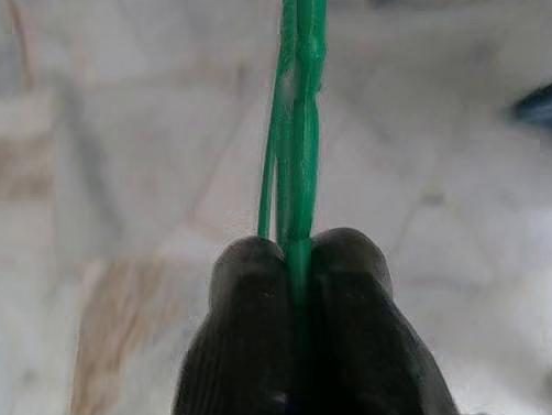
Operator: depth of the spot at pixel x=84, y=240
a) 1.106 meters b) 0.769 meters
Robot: b) 0.769 meters
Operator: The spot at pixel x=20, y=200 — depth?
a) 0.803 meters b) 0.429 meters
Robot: a) 0.803 meters
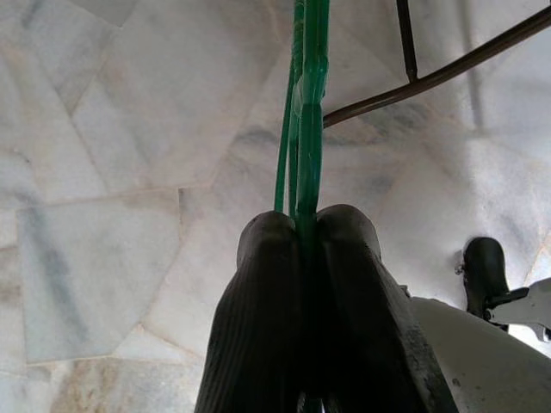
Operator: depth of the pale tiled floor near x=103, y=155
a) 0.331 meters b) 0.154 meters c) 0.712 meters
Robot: c) 0.712 meters
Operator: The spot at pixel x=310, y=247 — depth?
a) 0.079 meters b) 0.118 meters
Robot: a) 0.079 meters
